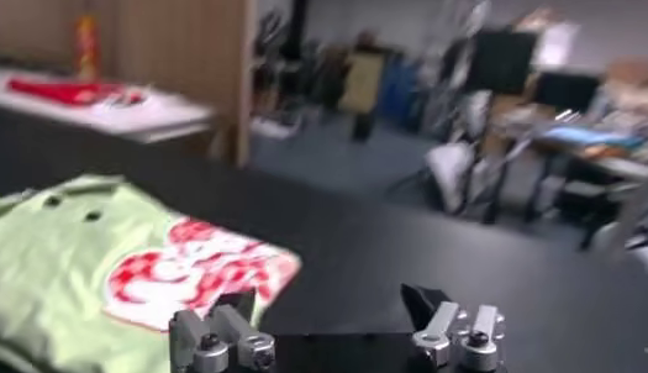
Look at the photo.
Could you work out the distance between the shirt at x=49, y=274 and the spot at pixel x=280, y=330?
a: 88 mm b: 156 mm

b

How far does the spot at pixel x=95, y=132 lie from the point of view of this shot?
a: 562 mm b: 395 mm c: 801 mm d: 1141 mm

a

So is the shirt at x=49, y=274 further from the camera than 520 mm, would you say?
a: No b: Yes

a

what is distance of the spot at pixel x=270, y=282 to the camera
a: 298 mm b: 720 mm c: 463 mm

a

